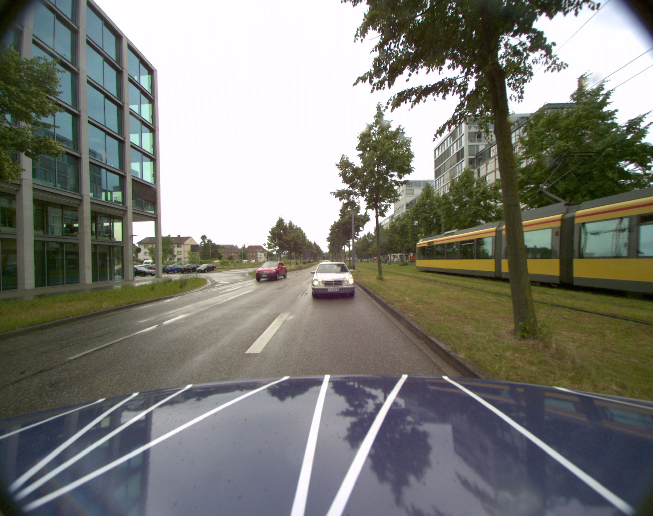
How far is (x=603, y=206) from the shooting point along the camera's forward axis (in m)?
7.65

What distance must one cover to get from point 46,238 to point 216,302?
19.4 m

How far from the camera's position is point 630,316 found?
551 cm

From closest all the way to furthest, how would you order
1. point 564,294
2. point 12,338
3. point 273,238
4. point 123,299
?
point 12,338 < point 564,294 < point 123,299 < point 273,238

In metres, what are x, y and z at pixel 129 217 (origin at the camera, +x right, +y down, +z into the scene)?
(-20.07, -4.37, 23.15)

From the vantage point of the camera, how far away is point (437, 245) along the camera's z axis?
1883cm

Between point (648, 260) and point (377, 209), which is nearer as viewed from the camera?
point (648, 260)

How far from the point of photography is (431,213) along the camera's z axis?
1278 inches

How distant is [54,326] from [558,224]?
1699 cm

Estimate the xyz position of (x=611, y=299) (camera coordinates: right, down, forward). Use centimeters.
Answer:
(916, 127, 740)

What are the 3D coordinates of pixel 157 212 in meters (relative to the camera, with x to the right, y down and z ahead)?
(-20.09, -5.70, 27.10)

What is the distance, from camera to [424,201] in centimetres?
3128

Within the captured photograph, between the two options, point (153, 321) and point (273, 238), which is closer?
point (153, 321)

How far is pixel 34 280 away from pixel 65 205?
23.0 feet

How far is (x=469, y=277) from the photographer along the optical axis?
53.3ft

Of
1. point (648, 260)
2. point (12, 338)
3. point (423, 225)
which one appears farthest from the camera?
point (423, 225)

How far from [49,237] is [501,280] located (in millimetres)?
32793

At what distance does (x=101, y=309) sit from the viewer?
26.6 feet

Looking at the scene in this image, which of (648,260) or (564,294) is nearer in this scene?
(648,260)

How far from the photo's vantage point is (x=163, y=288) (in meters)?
14.4

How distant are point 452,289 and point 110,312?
1365cm

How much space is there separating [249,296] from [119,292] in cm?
952

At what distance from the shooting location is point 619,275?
6.99m
